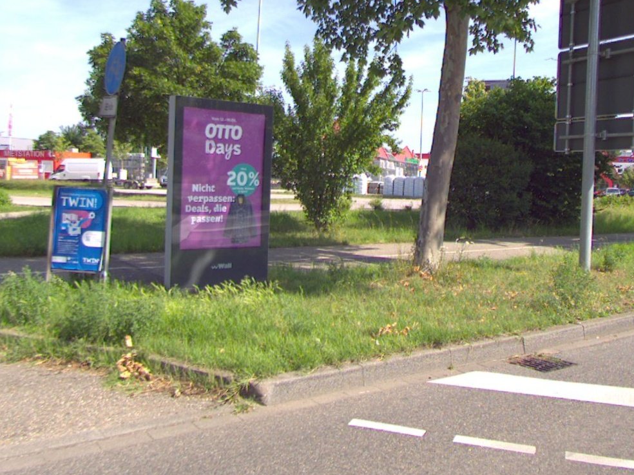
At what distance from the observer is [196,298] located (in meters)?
7.24

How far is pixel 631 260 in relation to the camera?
38.9 feet

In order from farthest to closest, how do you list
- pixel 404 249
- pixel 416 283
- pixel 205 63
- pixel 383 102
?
1. pixel 205 63
2. pixel 383 102
3. pixel 404 249
4. pixel 416 283

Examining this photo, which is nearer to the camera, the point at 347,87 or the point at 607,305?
the point at 607,305

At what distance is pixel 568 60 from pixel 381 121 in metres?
5.08

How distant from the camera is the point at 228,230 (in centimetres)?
836

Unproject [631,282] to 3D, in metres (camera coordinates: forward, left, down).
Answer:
(9.30, -4.61, 0.63)

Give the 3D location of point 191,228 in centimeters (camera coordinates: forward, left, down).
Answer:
(808, 157, -12)

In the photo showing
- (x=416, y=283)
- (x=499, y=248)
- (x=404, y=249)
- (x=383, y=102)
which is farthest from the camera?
(x=383, y=102)

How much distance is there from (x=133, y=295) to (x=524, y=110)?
1792 cm

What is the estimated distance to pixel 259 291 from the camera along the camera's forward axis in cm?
752

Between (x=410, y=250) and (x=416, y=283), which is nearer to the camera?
(x=416, y=283)

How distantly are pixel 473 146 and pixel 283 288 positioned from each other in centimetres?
1341

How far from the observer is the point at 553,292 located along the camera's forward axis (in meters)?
7.36

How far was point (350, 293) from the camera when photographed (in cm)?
732

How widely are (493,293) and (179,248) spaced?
152 inches

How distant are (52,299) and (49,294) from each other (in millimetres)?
761

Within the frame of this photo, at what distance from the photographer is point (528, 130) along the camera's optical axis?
21.4 meters

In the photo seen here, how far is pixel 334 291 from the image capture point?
7457 mm

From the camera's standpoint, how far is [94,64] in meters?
22.0

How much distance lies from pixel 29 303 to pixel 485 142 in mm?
16374

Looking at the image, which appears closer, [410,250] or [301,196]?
[410,250]

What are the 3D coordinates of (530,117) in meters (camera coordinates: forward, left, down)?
(19.19, -6.53, -3.52)
